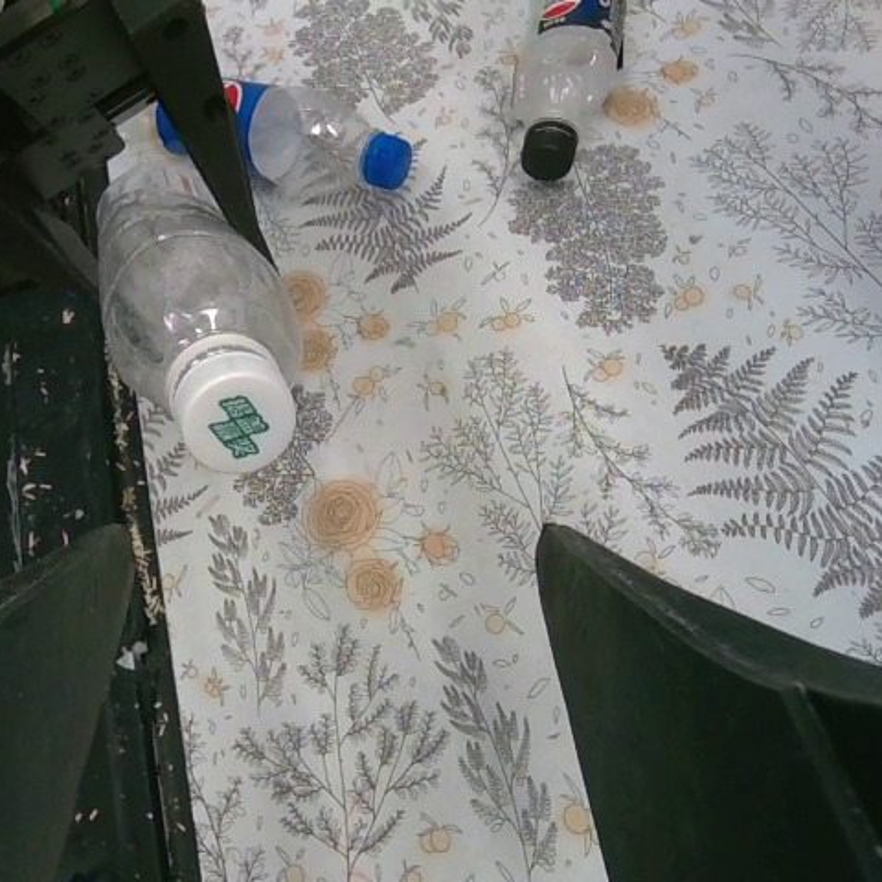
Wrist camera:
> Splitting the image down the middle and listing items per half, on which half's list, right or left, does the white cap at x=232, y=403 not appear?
right
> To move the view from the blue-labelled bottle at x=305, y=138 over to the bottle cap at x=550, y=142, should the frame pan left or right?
right
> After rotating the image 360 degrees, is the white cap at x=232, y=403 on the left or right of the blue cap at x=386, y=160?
left
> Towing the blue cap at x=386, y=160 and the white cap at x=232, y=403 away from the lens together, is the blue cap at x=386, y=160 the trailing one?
no
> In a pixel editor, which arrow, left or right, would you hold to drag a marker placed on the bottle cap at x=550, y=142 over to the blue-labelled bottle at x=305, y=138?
left
